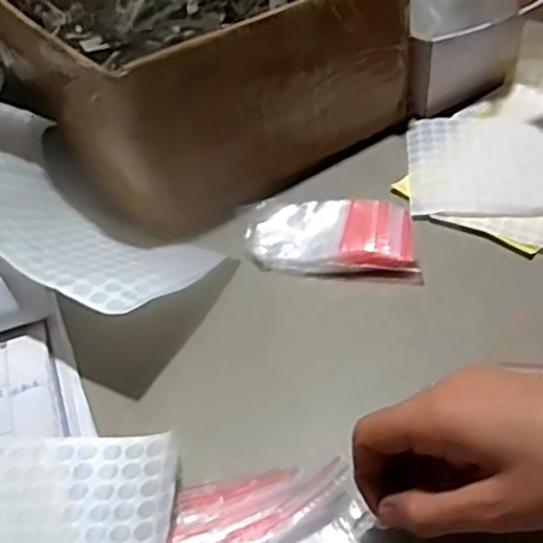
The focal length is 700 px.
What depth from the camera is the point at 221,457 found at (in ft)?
1.275

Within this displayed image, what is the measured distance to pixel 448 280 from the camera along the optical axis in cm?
46.6

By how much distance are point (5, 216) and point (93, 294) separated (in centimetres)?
9.9

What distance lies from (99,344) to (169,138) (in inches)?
5.54

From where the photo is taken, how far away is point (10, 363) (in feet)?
1.407

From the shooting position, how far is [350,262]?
0.471 meters

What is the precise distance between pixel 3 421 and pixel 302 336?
17.9 centimetres

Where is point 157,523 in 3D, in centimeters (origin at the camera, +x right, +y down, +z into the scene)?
(-5.6, 12.5, 34.5)

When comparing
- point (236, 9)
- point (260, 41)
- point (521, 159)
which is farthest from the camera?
point (236, 9)

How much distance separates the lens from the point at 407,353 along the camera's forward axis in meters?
0.427

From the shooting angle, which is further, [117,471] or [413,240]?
[413,240]

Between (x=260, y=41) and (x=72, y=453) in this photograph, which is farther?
(x=260, y=41)

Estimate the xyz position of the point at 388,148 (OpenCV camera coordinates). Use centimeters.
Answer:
(9.6, -9.9, 57.4)

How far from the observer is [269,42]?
0.485 m

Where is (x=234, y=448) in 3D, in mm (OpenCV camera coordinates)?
(-20, 100, 393)

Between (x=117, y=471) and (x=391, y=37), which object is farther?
(x=391, y=37)

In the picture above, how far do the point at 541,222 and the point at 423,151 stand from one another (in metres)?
0.115

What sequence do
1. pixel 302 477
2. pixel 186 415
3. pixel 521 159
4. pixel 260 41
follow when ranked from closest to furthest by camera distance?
pixel 302 477
pixel 186 415
pixel 260 41
pixel 521 159

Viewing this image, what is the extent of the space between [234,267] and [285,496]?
18.1cm

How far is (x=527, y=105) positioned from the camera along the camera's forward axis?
0.604 metres

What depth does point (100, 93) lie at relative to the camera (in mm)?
460

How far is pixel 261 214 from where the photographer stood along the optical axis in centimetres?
50.2
